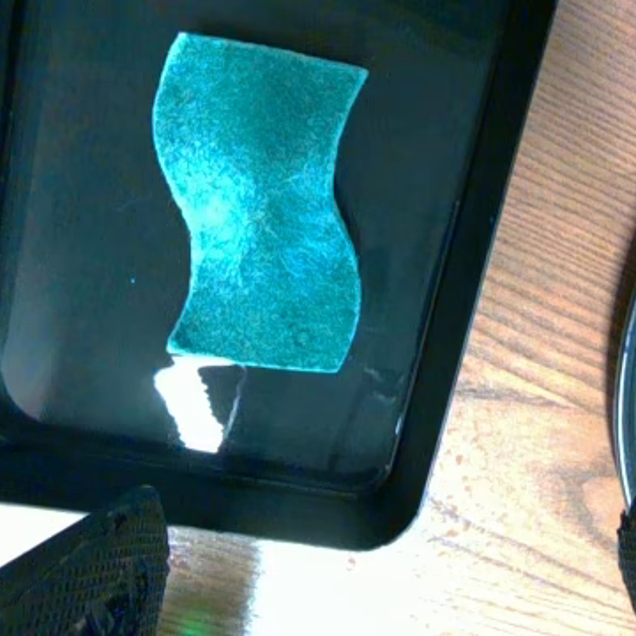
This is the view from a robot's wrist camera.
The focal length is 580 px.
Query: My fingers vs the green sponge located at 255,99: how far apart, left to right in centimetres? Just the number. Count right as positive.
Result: -4.8
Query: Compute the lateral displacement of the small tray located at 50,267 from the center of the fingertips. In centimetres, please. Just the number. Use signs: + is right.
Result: -13.4
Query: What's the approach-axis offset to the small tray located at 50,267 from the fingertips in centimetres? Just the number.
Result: 13.7
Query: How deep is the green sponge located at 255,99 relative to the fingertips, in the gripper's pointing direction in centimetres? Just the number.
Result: 14.1
